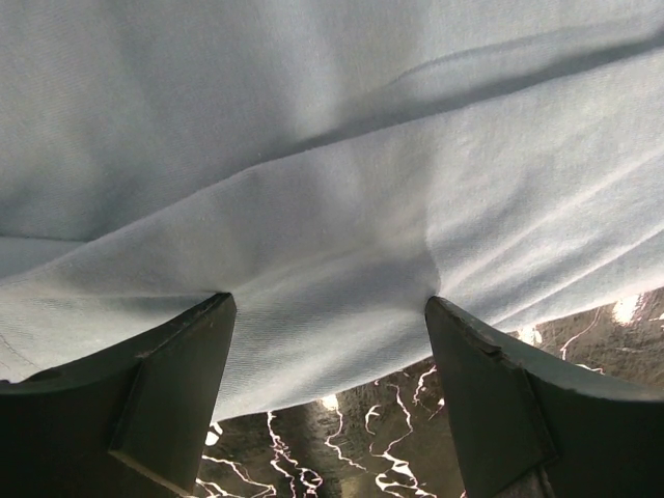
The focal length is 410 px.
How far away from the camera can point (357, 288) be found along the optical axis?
155mm

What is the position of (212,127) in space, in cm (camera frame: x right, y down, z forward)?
(-3.6, -3.7, 12.0)

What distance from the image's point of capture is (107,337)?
15.2 centimetres

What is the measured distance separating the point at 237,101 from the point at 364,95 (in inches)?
1.46

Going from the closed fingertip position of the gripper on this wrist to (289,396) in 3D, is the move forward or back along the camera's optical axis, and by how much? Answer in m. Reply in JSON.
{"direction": "forward", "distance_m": 0.032}

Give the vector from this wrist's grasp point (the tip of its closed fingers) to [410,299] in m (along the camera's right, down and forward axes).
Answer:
(0.032, -0.001, 0.012)

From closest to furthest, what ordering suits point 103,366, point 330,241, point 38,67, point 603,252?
1. point 103,366
2. point 38,67
3. point 330,241
4. point 603,252

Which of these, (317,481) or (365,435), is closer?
(365,435)

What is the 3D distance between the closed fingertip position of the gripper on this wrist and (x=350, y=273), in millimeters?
14

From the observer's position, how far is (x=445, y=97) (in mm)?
122

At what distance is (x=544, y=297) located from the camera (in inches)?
6.78

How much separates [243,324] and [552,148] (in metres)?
0.127

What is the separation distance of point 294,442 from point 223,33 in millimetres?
196

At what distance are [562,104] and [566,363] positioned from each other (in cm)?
8.5

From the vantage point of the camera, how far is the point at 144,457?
0.082 metres

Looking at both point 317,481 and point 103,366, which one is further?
point 317,481

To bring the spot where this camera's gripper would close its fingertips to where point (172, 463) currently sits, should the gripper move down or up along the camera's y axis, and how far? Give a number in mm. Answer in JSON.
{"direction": "down", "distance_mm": 31}

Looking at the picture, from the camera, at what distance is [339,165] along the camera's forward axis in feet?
0.420

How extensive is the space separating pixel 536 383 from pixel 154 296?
12.2 cm

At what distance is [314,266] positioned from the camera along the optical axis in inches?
5.83

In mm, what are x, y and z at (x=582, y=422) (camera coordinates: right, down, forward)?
(37, 25, 59)

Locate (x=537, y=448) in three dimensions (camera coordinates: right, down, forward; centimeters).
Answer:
(3.7, 3.5, 7.2)

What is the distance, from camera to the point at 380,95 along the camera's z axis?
12.0 cm

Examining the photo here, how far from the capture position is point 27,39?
98 millimetres

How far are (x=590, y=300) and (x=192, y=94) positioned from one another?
0.587 ft

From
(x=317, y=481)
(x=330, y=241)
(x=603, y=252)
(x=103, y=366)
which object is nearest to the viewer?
(x=103, y=366)
